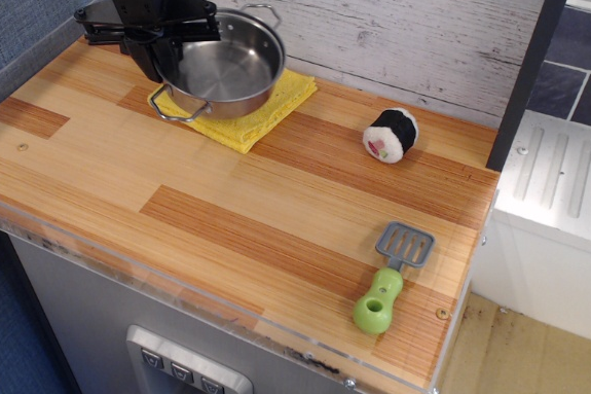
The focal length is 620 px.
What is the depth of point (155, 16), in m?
0.430
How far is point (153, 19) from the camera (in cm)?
43.2
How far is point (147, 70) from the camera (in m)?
0.477
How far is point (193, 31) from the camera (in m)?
0.450
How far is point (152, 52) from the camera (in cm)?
48.0
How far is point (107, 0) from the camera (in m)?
0.452
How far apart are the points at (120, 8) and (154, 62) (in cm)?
6.7
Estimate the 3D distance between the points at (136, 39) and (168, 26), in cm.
2.6
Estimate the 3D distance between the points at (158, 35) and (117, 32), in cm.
3.2
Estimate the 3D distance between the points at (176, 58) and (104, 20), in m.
0.057
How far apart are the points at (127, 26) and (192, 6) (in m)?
0.048
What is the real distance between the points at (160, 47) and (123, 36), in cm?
2.8
